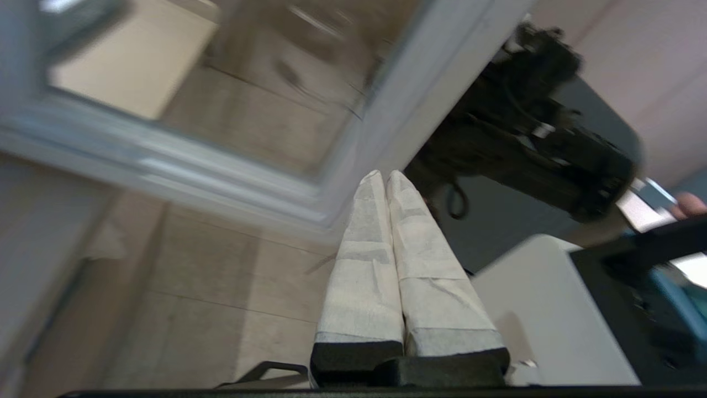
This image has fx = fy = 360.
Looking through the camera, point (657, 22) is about 1.60m away.
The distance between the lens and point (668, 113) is 1.88m.
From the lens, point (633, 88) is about 1.80m away.
